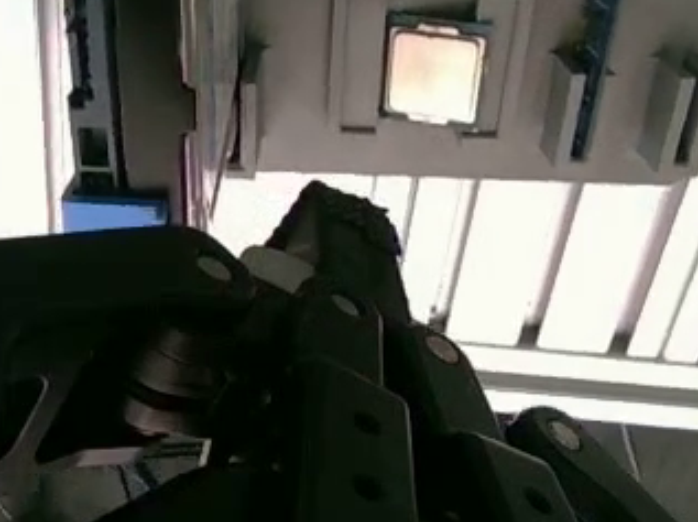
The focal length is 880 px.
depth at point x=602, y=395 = 399 millimeters
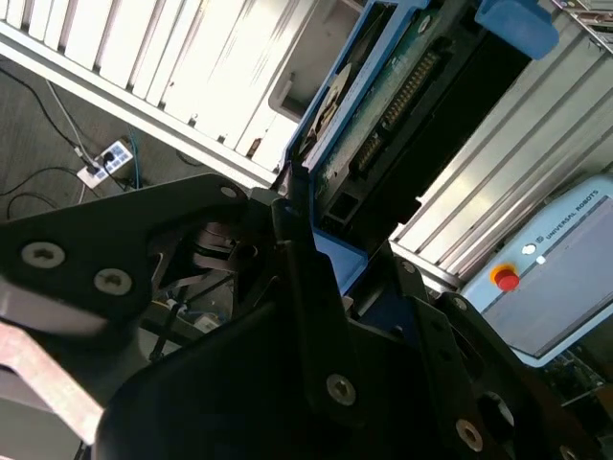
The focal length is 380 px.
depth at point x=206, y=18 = 408 millimeters
